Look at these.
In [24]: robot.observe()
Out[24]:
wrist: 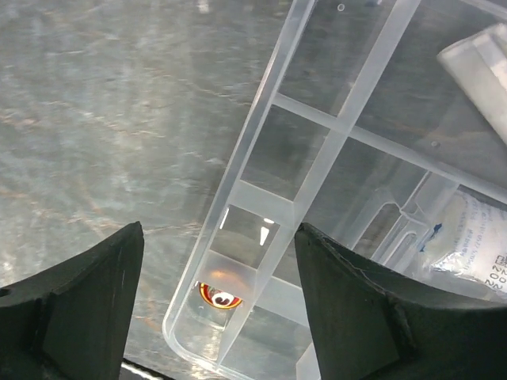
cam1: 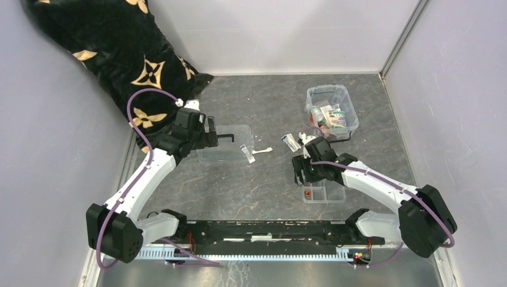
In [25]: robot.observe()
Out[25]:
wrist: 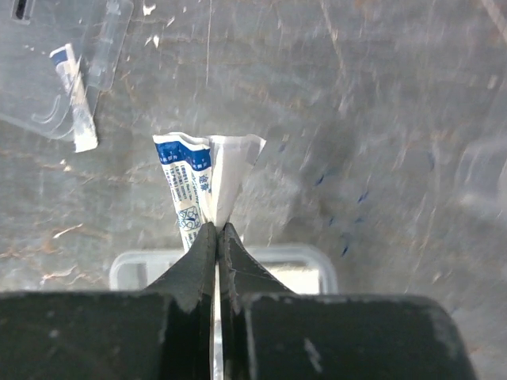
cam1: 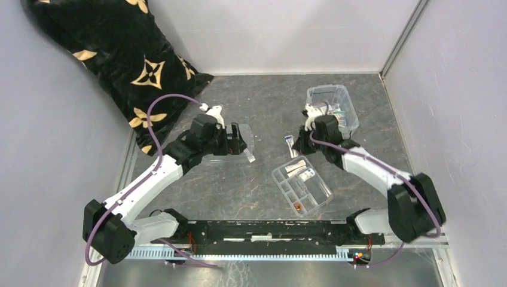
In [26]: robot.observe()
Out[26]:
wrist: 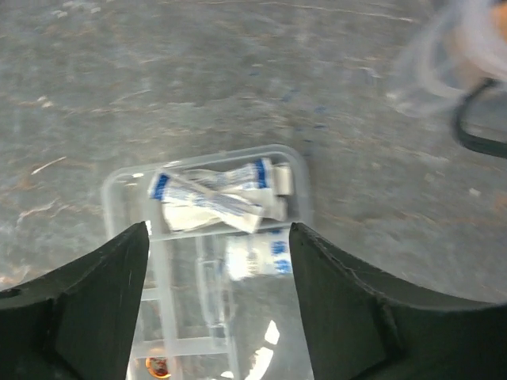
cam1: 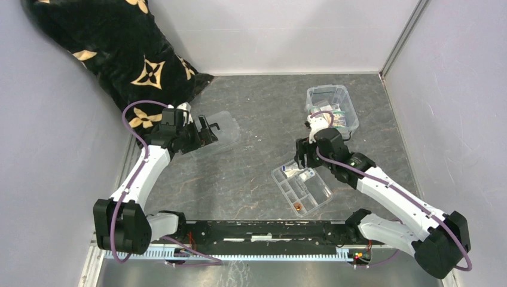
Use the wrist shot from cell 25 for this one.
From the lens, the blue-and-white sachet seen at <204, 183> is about 5 inches away.
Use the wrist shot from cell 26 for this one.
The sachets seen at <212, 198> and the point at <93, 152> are 5 inches apart.
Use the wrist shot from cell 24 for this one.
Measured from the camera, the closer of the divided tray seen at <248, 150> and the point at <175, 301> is the divided tray seen at <248, 150>.
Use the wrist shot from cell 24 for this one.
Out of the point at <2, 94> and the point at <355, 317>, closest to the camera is the point at <355, 317>.
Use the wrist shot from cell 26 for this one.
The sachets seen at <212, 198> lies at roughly 10 inches from the camera.
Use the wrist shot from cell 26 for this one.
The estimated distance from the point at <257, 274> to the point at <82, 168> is 7 inches.
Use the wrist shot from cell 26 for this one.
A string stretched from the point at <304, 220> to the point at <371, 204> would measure 2 inches.
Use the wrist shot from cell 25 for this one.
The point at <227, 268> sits 4 inches from the camera.
